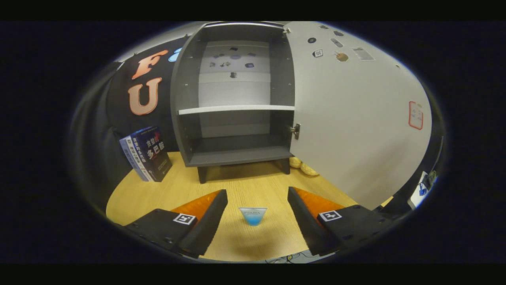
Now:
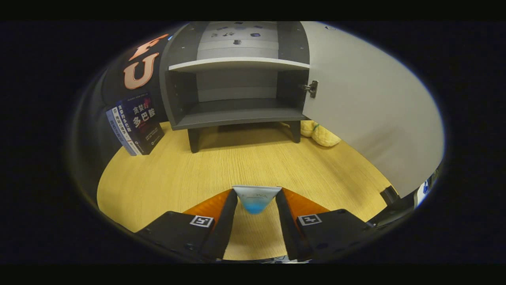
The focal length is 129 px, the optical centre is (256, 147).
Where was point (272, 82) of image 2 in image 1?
[265, 118]
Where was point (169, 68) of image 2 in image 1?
[179, 112]
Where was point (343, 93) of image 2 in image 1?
[320, 133]
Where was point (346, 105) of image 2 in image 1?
[323, 142]
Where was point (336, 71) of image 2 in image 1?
[315, 114]
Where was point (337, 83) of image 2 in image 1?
[316, 125]
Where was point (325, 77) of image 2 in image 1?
[307, 119]
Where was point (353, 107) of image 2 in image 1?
[328, 144]
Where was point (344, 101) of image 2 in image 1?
[321, 139]
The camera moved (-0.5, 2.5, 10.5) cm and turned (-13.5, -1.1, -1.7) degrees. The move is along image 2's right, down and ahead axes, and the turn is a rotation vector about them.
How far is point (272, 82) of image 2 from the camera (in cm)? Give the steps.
In image 1: (265, 118)
Lens distortion: too large to triangulate
Depth by eye ≈ 59.6 cm
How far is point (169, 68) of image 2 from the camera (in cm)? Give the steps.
In image 1: (179, 112)
Lens distortion: too large to triangulate
Depth by eye ≈ 22.8 cm
